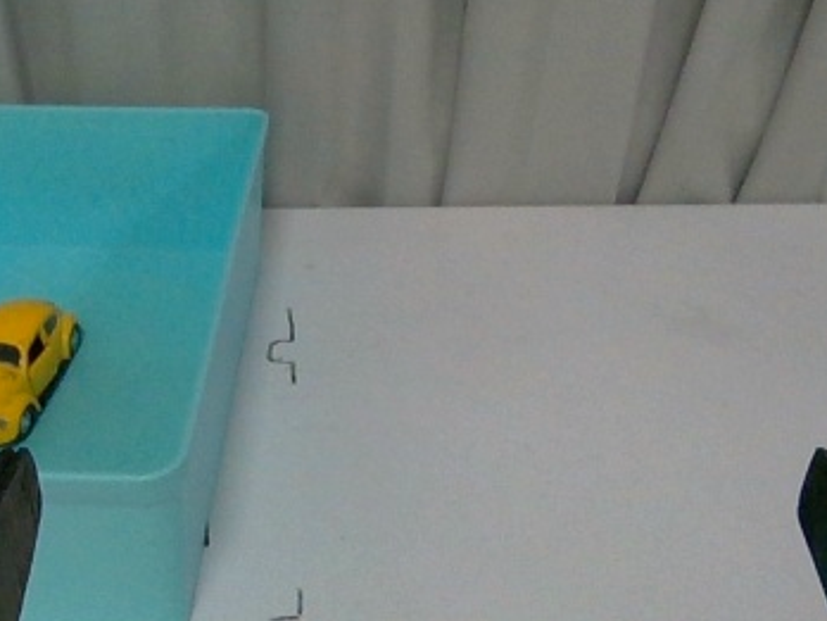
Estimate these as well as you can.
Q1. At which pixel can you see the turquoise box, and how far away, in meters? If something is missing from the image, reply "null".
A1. column 134, row 510, 0.322m

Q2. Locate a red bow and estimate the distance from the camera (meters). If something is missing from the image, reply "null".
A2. null

